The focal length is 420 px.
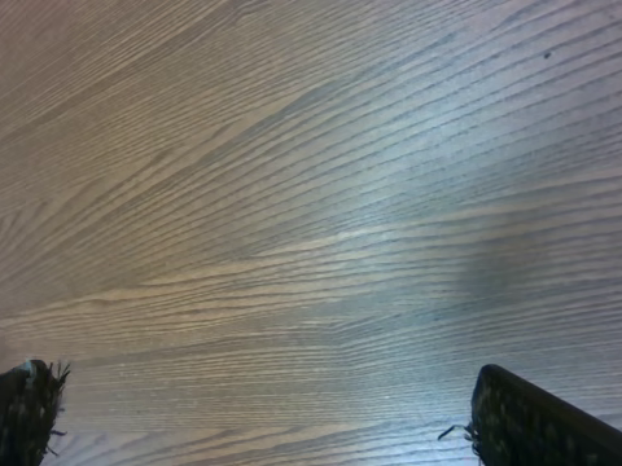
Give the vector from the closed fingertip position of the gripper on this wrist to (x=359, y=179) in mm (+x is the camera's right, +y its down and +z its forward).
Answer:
(47, -77, 247)

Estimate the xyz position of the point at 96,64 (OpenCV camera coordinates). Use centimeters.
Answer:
(-22.2, -17.5, 41.2)

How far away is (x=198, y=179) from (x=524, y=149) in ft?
0.87

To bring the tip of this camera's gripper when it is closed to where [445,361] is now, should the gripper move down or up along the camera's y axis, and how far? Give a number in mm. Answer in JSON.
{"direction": "down", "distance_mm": 66}

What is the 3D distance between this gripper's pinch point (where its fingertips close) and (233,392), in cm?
34.0

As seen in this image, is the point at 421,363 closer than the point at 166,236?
Yes

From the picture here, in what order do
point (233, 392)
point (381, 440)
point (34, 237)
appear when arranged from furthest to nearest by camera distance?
1. point (34, 237)
2. point (233, 392)
3. point (381, 440)

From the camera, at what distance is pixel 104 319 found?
0.45 m

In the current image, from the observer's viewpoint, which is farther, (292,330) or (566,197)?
(292,330)

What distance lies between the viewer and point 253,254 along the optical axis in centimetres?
38.0

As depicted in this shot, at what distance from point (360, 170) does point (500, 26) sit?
13.5 cm

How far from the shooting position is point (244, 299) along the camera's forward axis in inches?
15.29

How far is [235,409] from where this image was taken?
0.41m

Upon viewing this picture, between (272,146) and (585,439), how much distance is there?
1.054ft

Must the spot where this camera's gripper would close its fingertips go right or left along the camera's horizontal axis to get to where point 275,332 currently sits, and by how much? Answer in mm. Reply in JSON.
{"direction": "left", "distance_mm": 24}

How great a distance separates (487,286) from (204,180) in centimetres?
25.5

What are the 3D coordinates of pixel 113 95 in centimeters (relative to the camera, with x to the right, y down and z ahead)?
(-20.2, -14.1, 41.0)

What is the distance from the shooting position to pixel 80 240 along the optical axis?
447mm

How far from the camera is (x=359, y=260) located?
350 mm

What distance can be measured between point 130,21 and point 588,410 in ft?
1.65

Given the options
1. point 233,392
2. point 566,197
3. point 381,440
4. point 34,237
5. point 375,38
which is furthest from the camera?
point 34,237

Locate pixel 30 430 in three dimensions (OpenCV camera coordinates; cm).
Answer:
(-5.7, 4.0, 8.0)

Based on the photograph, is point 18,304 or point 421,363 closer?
point 421,363

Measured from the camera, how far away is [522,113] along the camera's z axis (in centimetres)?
30.1

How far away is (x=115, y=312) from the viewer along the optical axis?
1.452 feet

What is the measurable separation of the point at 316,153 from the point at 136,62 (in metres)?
0.21

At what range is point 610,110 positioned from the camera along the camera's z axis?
0.28 meters
